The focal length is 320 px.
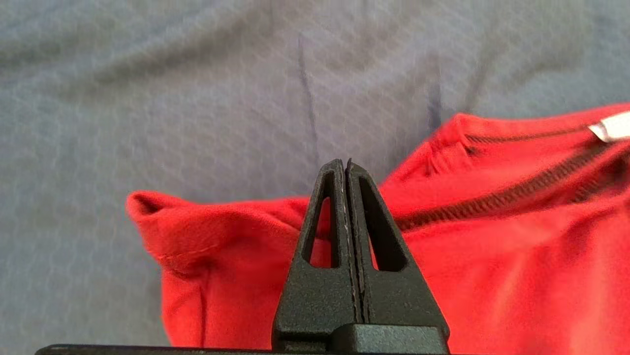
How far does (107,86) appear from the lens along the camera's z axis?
0.129 m

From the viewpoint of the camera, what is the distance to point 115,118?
12.8 centimetres

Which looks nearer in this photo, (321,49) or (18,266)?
(18,266)

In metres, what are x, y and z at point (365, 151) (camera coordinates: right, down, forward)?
(0.023, -0.014, 0.147)

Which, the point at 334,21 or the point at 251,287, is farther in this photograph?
the point at 334,21

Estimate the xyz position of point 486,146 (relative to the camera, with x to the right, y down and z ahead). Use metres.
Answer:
(0.078, -0.016, 0.145)

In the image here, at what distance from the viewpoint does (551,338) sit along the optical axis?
5.15 inches

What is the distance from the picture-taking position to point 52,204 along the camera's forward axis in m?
0.119

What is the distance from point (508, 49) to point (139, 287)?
21.0cm

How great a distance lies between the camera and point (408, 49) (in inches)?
6.27

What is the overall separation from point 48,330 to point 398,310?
122 millimetres

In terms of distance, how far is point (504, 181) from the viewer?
0.443 feet

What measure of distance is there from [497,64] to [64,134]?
204 mm

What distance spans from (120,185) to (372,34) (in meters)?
0.132

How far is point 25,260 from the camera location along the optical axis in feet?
0.376

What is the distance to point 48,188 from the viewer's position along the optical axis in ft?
0.393

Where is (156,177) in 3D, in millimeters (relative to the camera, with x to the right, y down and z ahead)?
(-63, -2, 128)

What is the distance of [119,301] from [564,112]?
9.00 inches

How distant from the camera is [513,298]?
0.133 metres

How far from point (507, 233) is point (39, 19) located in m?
0.207
